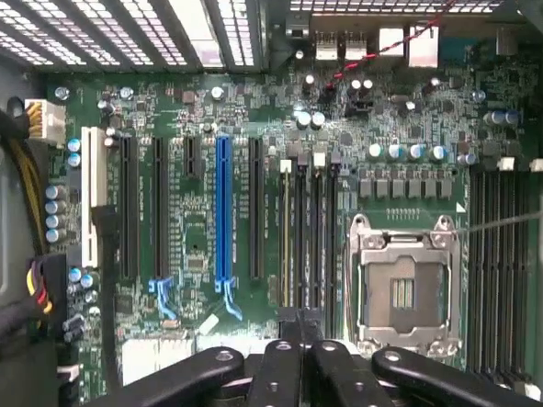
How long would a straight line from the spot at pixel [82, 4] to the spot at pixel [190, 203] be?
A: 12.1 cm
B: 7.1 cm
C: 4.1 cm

A: 12.1 cm

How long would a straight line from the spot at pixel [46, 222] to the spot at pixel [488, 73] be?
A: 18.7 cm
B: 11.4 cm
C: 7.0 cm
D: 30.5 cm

D: 30.5 cm

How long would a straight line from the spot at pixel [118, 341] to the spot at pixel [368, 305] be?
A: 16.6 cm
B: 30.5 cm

A: 16.6 cm

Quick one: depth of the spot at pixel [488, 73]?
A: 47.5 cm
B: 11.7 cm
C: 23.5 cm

C: 23.5 cm

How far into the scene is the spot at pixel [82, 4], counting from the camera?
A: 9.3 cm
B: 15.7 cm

B: 15.7 cm

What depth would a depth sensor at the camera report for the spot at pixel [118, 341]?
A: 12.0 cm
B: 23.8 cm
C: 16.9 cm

B: 23.8 cm

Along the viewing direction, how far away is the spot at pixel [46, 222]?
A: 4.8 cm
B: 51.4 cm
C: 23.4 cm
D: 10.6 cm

C: 23.4 cm

